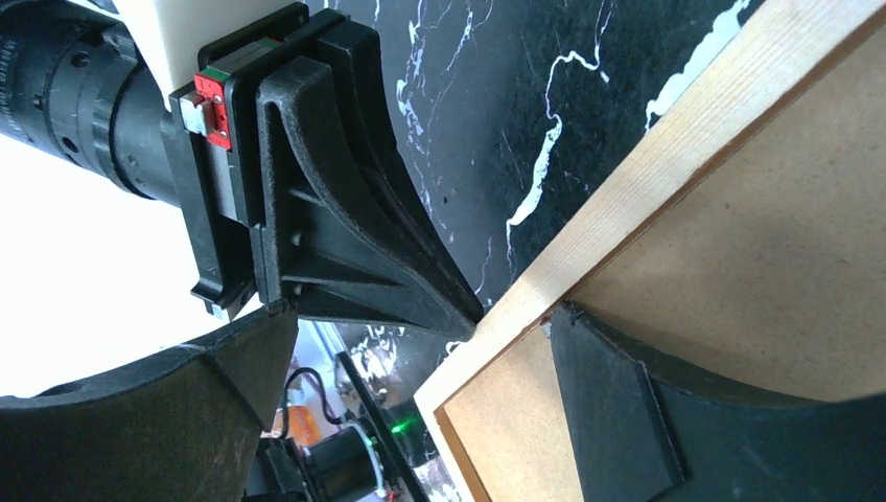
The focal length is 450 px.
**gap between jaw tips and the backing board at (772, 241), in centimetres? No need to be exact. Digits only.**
10

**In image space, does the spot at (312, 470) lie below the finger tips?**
yes

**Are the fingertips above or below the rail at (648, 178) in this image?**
below

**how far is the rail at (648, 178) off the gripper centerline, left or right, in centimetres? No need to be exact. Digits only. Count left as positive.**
-6

